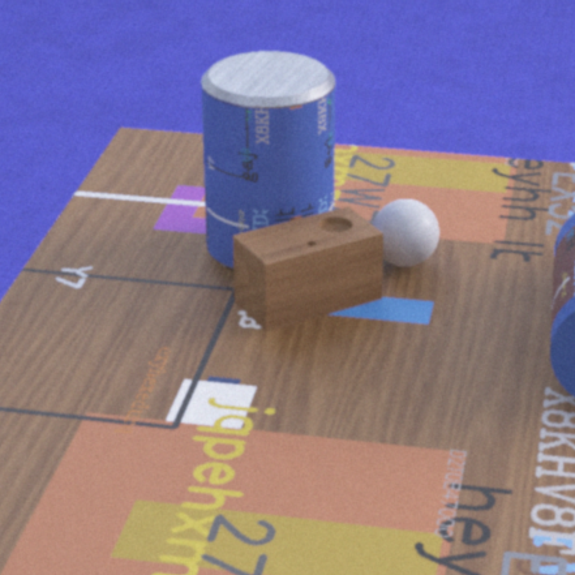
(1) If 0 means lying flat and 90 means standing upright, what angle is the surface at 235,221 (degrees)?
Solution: 90 deg
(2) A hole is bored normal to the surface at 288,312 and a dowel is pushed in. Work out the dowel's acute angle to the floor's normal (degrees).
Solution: 90 deg
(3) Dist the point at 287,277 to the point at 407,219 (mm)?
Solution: 89 mm
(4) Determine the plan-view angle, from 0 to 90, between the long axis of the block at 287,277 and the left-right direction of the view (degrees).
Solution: 29 deg
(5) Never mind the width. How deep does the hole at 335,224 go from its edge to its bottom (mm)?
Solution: 4 mm
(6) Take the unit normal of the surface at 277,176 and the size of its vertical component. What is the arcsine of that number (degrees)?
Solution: 0 deg
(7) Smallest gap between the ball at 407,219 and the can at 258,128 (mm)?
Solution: 23 mm
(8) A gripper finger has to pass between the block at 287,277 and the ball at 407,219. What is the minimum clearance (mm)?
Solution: 15 mm
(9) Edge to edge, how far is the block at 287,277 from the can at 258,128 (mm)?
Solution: 7 mm
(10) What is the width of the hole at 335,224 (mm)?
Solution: 19 mm
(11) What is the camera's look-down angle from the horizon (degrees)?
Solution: 29 deg
